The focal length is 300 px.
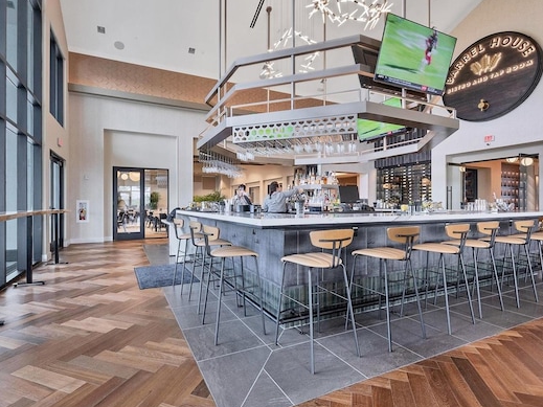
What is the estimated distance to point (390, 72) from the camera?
10.7 ft

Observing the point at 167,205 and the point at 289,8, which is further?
the point at 167,205

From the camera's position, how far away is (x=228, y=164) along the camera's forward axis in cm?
647

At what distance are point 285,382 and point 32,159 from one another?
612 cm

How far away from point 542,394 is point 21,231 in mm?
6401

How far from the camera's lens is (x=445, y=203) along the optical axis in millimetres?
9782

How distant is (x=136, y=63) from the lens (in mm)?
8827

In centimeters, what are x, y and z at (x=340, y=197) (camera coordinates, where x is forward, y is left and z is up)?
(692, -155, 15)

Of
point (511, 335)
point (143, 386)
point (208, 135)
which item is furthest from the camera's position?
point (208, 135)

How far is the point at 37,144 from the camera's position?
5.36 meters

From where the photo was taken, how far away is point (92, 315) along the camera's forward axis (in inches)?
115

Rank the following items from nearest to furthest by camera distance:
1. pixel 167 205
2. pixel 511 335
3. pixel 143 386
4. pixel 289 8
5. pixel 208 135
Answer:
1. pixel 143 386
2. pixel 511 335
3. pixel 208 135
4. pixel 289 8
5. pixel 167 205

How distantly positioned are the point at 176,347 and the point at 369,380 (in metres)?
1.44

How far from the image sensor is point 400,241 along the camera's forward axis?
2770 mm

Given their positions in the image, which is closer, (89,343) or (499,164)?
(89,343)

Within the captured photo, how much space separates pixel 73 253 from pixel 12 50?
13.5 feet

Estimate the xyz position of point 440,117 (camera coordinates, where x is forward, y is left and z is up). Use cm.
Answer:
(379, -205, 105)

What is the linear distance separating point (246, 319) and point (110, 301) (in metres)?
1.66

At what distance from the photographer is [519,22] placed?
784 centimetres

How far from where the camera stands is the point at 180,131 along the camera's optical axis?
372 inches

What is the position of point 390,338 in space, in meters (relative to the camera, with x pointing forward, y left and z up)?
(2.55, -0.98, -1.12)

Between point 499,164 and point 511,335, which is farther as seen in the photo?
point 499,164

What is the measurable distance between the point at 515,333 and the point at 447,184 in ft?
26.0
